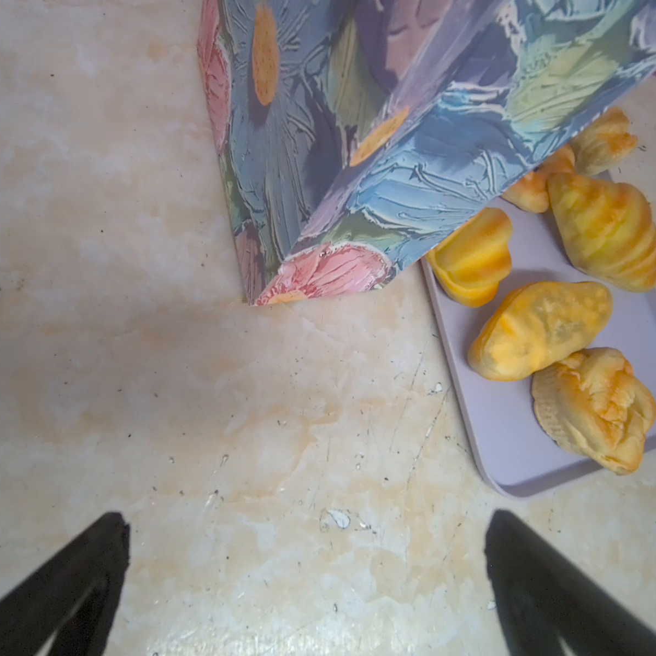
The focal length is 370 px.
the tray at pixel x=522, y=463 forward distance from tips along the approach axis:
15.0 centimeters.
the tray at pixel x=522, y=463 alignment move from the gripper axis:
Right: 17.3 centimeters / down: 13.4 centimeters.
